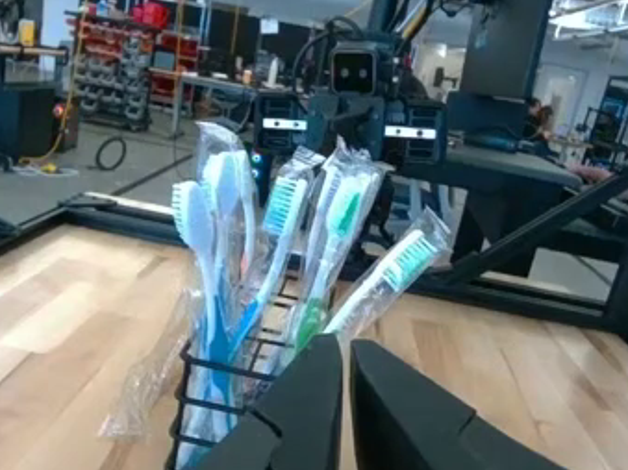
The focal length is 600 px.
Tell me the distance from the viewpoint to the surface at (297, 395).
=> 8.0 centimeters
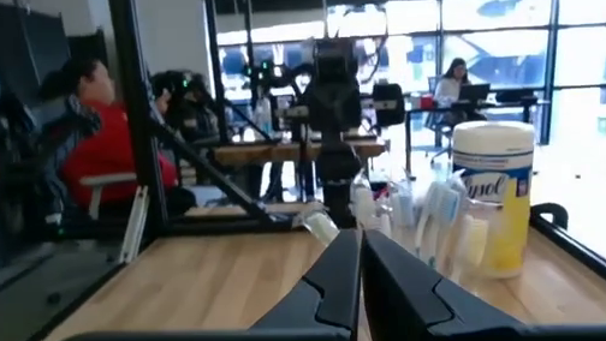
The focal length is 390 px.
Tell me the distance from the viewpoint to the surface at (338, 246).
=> 9.1 centimeters
